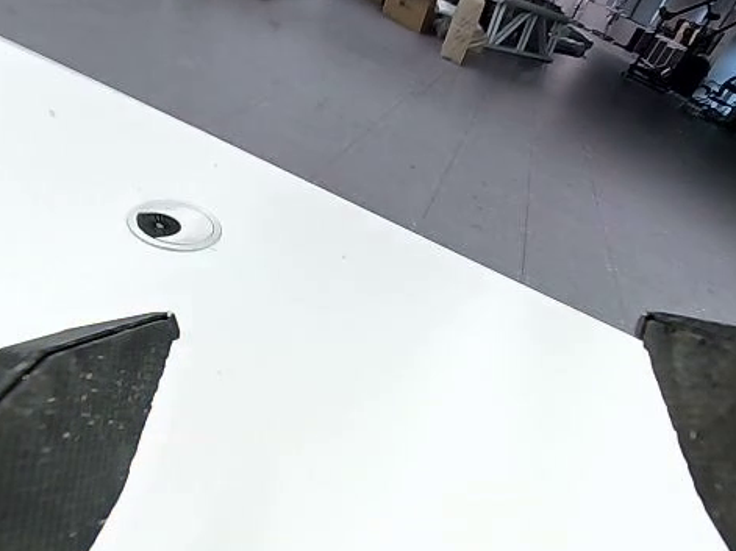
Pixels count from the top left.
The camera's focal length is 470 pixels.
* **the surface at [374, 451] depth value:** 248 mm
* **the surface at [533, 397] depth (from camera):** 313 mm
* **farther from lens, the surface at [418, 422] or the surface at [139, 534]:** the surface at [418, 422]
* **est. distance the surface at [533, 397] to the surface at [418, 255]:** 154 mm
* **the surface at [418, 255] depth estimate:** 405 mm
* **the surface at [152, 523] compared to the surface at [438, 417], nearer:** the surface at [152, 523]
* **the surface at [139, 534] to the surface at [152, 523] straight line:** 6 mm
